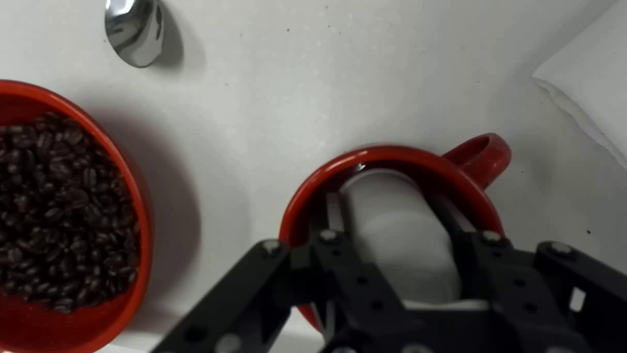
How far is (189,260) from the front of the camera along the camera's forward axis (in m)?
0.257

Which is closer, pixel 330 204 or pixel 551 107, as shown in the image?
pixel 330 204

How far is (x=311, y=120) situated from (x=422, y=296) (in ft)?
0.443

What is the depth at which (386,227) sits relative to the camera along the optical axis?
0.132 m

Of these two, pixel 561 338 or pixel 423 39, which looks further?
pixel 423 39

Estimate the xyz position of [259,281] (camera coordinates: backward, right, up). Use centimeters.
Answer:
(-10.2, -1.4, -2.8)

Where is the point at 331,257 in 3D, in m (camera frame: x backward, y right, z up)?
(-0.115, 0.006, -0.024)

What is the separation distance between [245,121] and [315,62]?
5.6cm

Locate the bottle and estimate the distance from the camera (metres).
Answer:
(402, 241), 0.127 metres

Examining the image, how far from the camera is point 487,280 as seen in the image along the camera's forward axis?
0.342ft

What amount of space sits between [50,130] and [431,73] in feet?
0.736

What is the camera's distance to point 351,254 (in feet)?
0.381

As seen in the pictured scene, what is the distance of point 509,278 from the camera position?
0.327 ft

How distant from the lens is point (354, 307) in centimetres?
8.9

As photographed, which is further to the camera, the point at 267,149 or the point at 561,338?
the point at 267,149

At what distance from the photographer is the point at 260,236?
24.6 centimetres

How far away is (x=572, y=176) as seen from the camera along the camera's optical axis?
0.691 feet

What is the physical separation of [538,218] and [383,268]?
14.2cm
